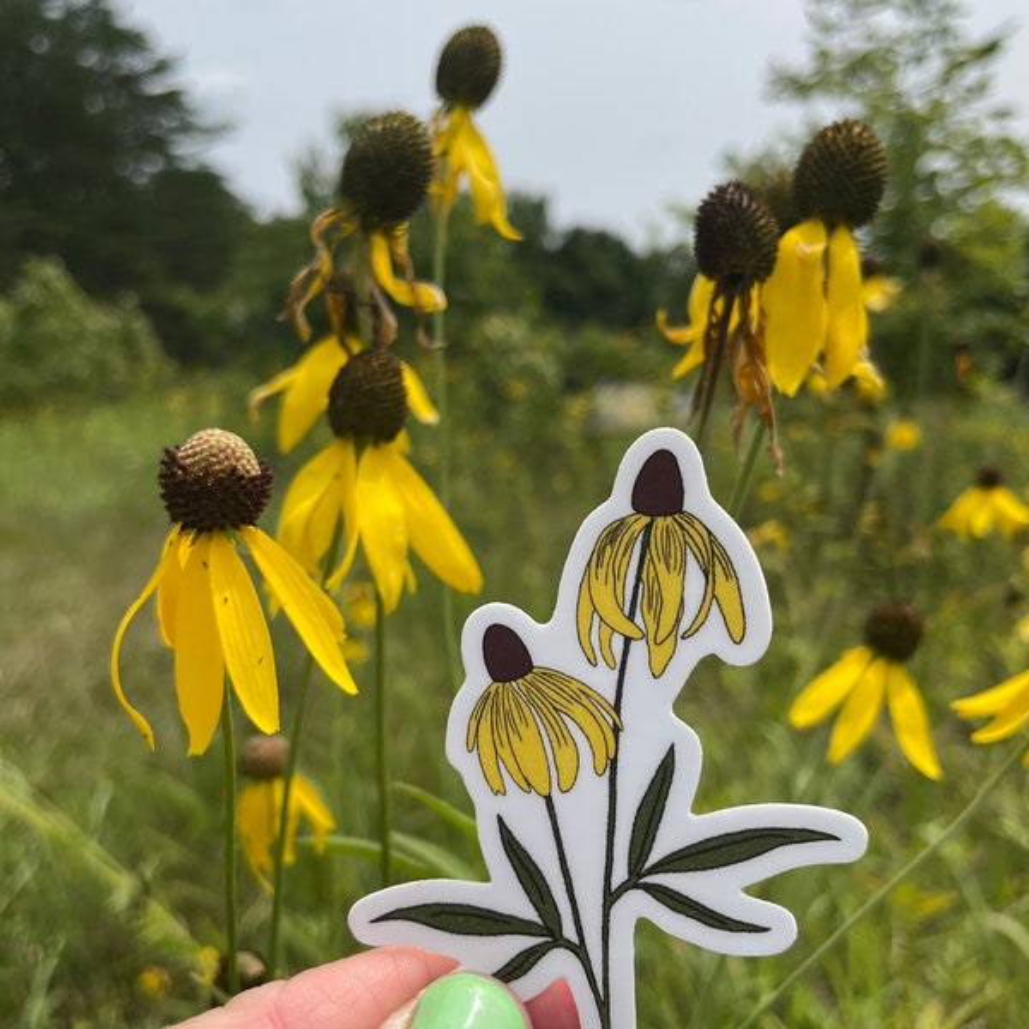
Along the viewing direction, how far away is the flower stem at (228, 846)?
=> 20.4 centimetres, roughly.
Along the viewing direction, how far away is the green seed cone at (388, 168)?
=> 23.1 centimetres, roughly.
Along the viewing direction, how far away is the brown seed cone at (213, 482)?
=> 19.0 centimetres, roughly.
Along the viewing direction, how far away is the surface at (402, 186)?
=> 23.3 centimetres, roughly.
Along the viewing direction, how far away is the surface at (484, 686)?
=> 20.0 centimetres, roughly.
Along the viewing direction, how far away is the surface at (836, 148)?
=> 22.0 centimetres, roughly.
